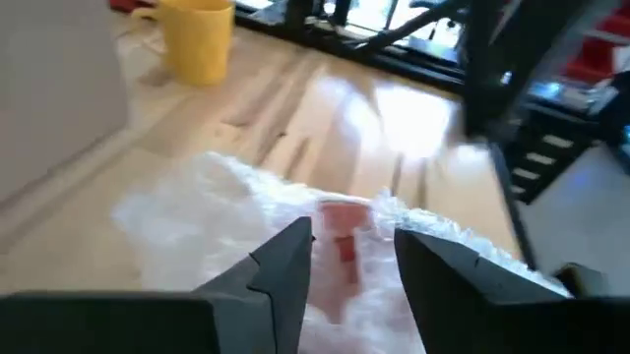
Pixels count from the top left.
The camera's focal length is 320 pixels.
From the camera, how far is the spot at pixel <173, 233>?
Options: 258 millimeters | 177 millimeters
258 millimeters
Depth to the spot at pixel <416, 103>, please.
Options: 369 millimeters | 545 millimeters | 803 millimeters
545 millimeters
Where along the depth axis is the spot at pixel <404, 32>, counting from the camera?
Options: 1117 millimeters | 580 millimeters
580 millimeters
